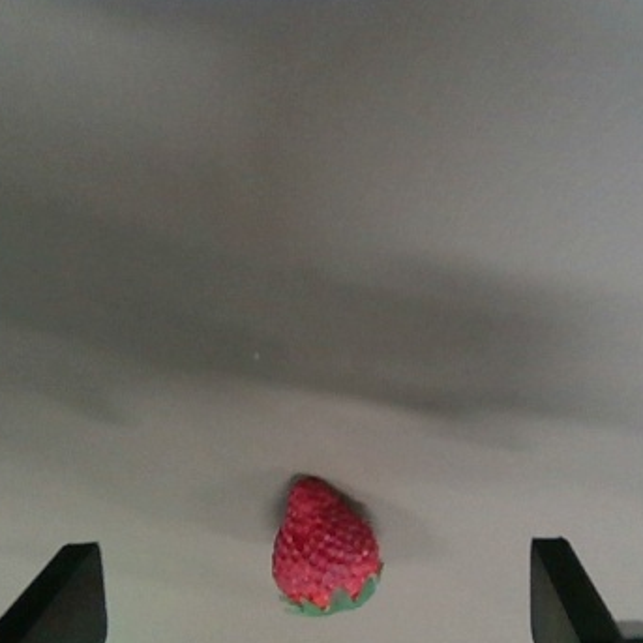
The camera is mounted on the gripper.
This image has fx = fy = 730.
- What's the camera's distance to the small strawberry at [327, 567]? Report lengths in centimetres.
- 20.1cm
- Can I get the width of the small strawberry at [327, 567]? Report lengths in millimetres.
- 31mm
